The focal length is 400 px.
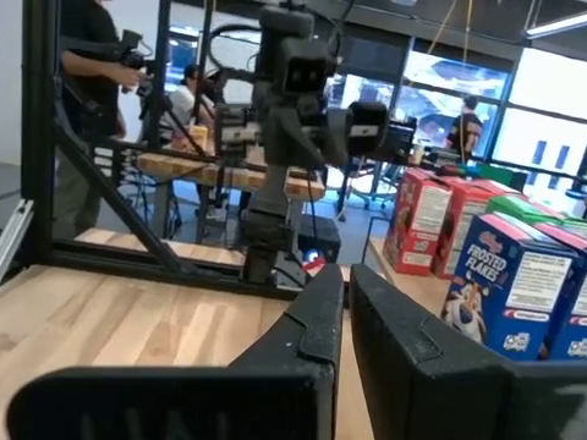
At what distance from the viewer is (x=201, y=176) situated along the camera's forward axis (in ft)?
5.636

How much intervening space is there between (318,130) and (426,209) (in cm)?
16.8

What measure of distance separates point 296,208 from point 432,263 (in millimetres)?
274

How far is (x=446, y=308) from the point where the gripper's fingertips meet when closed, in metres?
0.263

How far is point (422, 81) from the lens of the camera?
4.351m

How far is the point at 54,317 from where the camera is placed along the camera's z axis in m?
0.538

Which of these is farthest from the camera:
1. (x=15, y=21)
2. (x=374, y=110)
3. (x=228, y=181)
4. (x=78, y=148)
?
(x=15, y=21)

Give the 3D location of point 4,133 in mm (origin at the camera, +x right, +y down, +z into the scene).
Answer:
(-2644, -790, 3736)

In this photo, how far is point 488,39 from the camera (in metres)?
4.206

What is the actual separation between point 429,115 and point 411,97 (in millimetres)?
297

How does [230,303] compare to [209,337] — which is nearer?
[209,337]

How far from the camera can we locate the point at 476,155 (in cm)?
453.2

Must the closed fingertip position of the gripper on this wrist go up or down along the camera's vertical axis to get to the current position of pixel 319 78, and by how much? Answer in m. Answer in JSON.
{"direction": "up", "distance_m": 0.162}

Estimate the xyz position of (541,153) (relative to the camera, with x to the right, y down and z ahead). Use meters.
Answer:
(2.897, -0.780, 4.458)

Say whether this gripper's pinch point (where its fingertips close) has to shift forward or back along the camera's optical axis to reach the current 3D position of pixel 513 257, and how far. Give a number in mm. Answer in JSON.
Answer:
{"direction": "forward", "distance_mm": 156}

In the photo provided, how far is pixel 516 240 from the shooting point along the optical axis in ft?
0.872

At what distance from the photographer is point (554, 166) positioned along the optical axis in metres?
4.470

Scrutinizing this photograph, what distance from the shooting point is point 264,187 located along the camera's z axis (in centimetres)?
65.5

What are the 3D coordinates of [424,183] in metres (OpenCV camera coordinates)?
(0.157, -0.043, 0.465)

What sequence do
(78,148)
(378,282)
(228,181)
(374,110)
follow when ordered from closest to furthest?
(378,282)
(374,110)
(78,148)
(228,181)

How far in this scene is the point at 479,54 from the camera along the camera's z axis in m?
4.249

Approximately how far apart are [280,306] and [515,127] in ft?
15.483

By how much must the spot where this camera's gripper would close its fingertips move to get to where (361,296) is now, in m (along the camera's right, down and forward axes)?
(-0.001, -0.001, -0.021)

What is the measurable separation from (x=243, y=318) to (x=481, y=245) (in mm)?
403

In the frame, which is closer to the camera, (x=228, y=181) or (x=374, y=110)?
(x=374, y=110)

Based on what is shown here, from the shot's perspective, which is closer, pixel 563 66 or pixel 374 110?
pixel 374 110

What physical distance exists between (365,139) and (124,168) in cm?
160.2
